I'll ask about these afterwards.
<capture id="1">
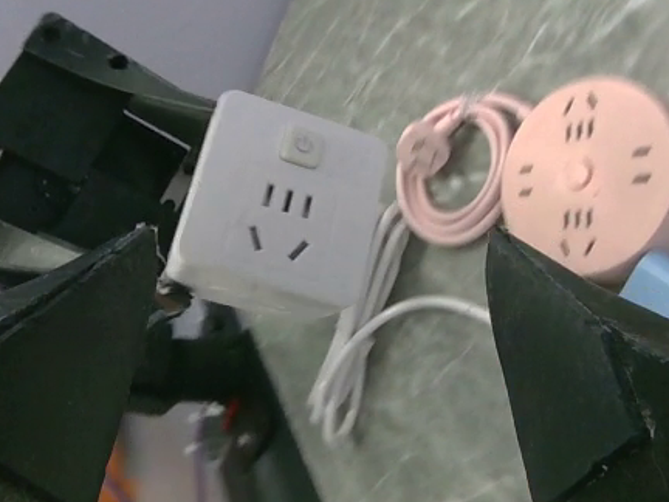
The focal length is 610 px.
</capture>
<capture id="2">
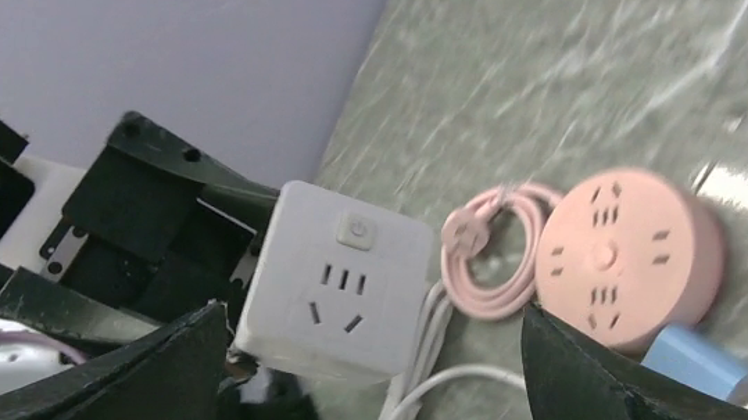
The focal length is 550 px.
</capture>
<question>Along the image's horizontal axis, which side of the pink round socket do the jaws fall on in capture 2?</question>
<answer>left</answer>
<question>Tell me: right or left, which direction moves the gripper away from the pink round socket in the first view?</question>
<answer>left</answer>
